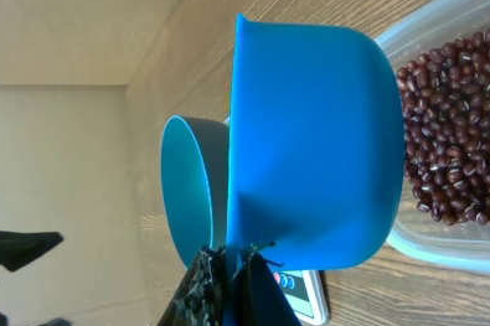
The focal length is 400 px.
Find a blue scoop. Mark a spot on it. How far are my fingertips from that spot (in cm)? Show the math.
Where the fingertips would meet: at (239, 272), depth ≈ 9.5 cm
Blue scoop: at (315, 120), depth ≈ 9.3 cm
Ahead = object depth - fingertip depth = 9.3 - 9.5 = -0.2 cm
Right of the fingertips ≈ 1.8 cm
Down from the fingertips ≈ -3.6 cm
Total distance = √(ahead² + right² + down²) = √((-0.2)² + 1.8² + (-3.6)²) = 4.0 cm
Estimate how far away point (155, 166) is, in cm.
92.1
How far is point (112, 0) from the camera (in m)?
0.670
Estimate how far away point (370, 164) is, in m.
0.093
